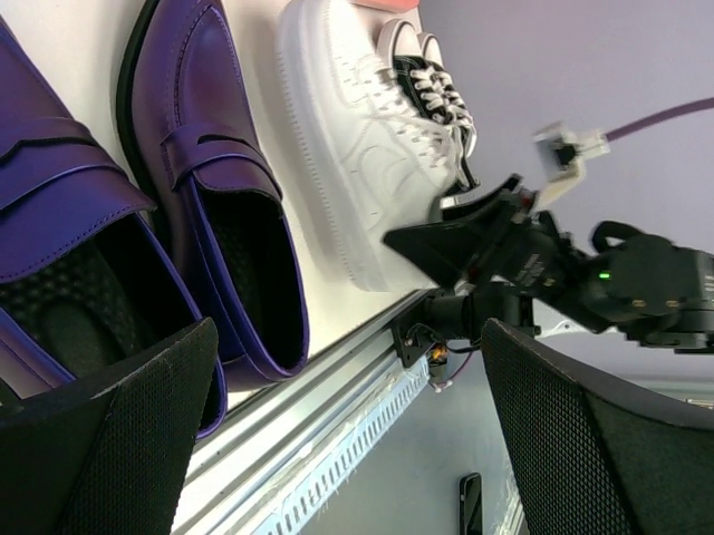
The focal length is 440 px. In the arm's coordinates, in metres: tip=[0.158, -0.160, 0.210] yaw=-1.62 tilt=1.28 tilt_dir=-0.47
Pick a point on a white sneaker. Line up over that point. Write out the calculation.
White sneaker: at (380, 162)
Going straight down, the gripper lands at: (110, 333)
Error right in the picture ~ 0.185 m
Error up in the picture ~ 0.153 m
Picture right, in the arm's axes = (cos(yaw), sin(yaw)) = (cos(-1.62), sin(-1.62)) = (-0.049, -0.999)
Picture up, in the arm's axes = (-sin(yaw), cos(yaw)) = (0.999, -0.049)
Move = error right * picture right + error up * picture up = 0.185 * (-0.049, -0.999) + 0.153 * (0.999, -0.049) = (0.144, -0.192) m
Target = tip + move = (0.158, -0.160) + (0.144, -0.192) = (0.302, -0.352) m
Length of the move = sqrt(0.144**2 + (-0.192)**2) = 0.240 m
Lined up before moving (within 0.02 m)? 0.240 >= 0.02, so no
